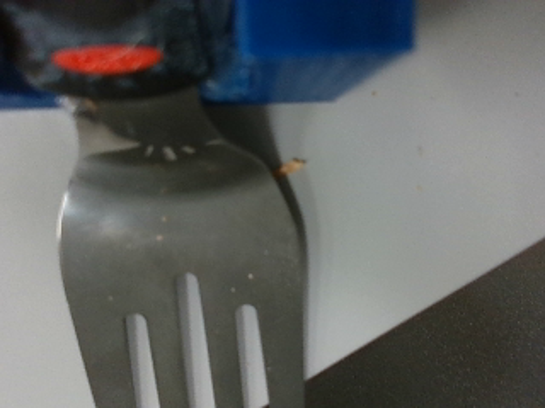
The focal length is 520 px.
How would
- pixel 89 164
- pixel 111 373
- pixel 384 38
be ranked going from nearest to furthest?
pixel 384 38
pixel 89 164
pixel 111 373

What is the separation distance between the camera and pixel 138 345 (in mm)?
95

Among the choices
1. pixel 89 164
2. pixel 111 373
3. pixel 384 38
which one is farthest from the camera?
pixel 111 373

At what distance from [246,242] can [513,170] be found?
0.159ft

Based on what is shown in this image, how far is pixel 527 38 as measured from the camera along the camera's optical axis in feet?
0.275

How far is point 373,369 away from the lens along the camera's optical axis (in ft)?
1.047

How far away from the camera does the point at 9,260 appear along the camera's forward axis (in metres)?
0.093

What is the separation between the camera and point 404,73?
3.34 inches

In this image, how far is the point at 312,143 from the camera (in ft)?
0.291

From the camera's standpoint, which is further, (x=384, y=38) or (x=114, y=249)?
(x=114, y=249)

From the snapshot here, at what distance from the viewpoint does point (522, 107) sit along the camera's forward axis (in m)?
0.088

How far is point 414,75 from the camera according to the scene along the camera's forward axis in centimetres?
8.5

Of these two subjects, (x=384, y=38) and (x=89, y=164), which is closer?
(x=384, y=38)

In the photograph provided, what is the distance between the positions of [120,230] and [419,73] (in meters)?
0.054

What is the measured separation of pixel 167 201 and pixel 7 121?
1.14 inches

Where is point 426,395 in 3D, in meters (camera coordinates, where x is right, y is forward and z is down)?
(0.078, 0.282, 0.104)

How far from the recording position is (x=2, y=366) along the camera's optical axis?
0.337 ft

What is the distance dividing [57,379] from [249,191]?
0.058 meters

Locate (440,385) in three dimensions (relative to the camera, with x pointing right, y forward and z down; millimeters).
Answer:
(86, 283, 99)

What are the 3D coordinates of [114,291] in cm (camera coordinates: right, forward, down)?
(-2.7, 8.7, 1.5)

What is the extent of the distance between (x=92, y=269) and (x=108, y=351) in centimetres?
2.0

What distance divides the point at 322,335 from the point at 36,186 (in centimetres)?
6.0

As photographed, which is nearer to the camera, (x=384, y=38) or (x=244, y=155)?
(x=384, y=38)
